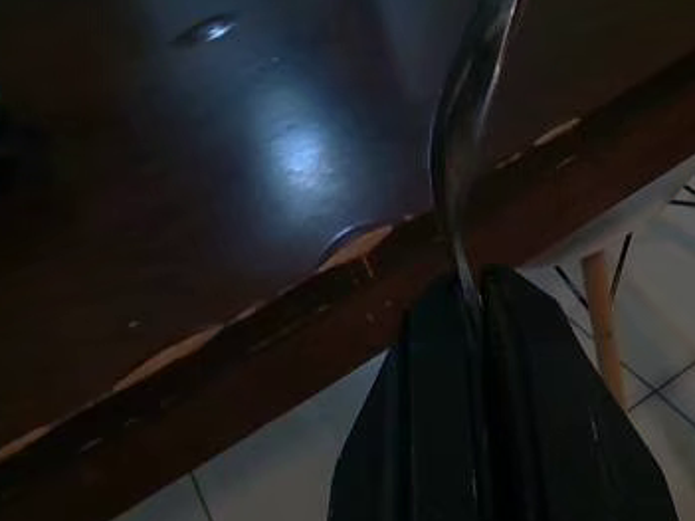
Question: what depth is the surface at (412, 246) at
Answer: 31.8 centimeters.

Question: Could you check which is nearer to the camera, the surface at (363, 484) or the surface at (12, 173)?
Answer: The surface at (363, 484).

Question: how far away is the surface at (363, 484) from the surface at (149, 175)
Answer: 34.3 centimeters.

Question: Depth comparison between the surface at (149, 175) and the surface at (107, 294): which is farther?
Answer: The surface at (149, 175).

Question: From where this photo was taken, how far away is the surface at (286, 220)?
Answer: 33.2 centimeters.

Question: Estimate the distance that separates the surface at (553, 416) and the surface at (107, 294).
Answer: 28.2 centimeters.

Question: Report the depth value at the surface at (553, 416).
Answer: 7.7 centimeters.

